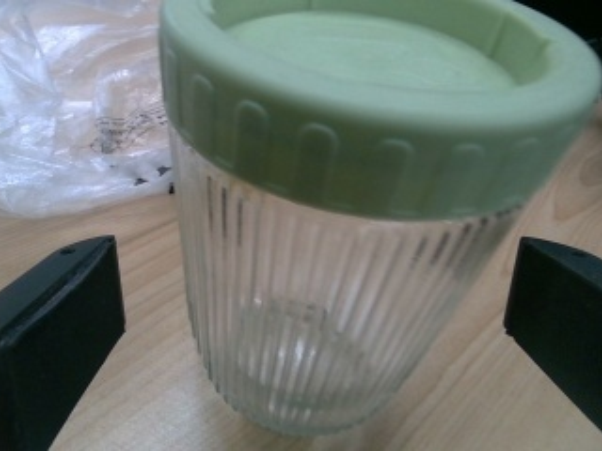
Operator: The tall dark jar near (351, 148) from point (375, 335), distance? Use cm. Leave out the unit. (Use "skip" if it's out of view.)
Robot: skip
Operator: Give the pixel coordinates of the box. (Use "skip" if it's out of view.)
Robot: skip
Operator: What is the true 3D distance from point (309, 378) to the jar near (332, 282)? Use cm. Leave out the unit. (Use "skip" if it's out of view.)
Robot: 3.5
Operator: Tell me the distance from the camera to point (561, 425). Use cm. Leave out the unit.
Robot: 16.6
Operator: distance from point (411, 273) to point (239, 25)? Use cm. Leave out the unit.
Robot: 6.5
